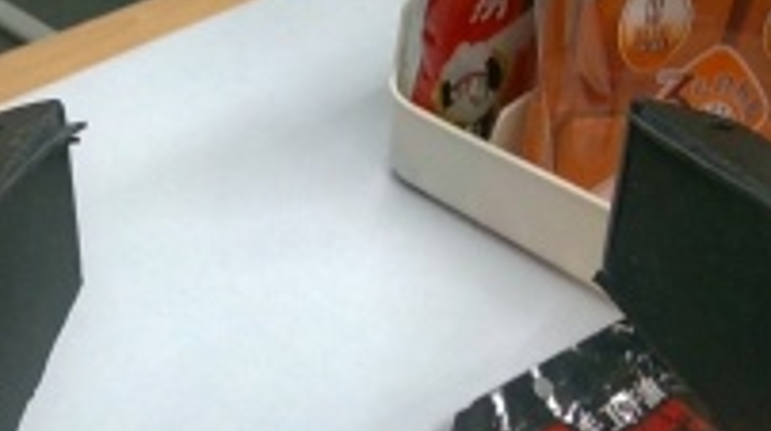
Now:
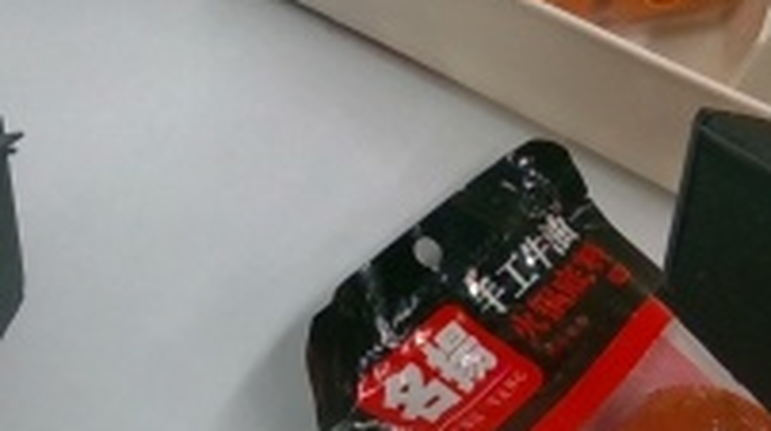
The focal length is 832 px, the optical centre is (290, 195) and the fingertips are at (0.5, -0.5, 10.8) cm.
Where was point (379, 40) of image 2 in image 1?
[514, 240]
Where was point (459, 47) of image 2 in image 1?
[575, 249]
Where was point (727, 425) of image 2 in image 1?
out of view
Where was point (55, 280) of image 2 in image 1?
[264, 378]
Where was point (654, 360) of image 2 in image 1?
out of view
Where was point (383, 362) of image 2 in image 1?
out of view
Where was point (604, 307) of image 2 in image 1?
out of view
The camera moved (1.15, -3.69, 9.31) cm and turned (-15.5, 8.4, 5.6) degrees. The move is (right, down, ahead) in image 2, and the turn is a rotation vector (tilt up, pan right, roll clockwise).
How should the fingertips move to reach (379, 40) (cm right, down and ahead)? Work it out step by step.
In image 1: (514, 240)
Lens distortion: small
Corrected for the turn = (514, 240) rotated by (15.5, -8.4, -5.6) degrees = (383, -2)
Parallax in y = -2 - 40 = -42 px
Pixels from centre = -2 - 195 = -197 px
Depth = (focal length * move down - pixels from centre * move ahead) / parallax = (832 * (-3.69) - (-197) * 9.31) / (-42) = (-3070.08 - (-1834.07)) / (-42) = -1236.01 / (-42) = 29.4 cm
Right of the camera = (x - centre x) * depth / focal length = (379 - 290) * 29.4 / 832 = 3.1 cm
Down from the camera = (y - centre y) * depth / focal length = (40 - 195) * 29.4 / 832 = -5.5 cm
Offset = (right, down, depth) - fingertips = (3.1, -5.5, 29.4) - (0.5, -0.5, 10.8) = (2.6, -5.0, 18.6) cm
If I closed now, would that point be between the fingertips? no
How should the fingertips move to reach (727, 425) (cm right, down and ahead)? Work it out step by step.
In image 1: out of view, so can't triangulate
Depth ~ 20.2 cm
Right of the camera = (x - centre x) * depth / focal length = (727 - 290) * 20.2 / 832 = 10.6 cm
Down from the camera = (y - centre y) * depth / focal length = (425 - 195) * 20.2 / 832 = 5.6 cm
Offset = (right, down, depth) - fingertips = (10.6, 5.6, 20.2) - (0.5, -0.5, 10.8) = (10.1, 6.1, 9.4) cm
If I closed now, would that point be between the fingertips? no
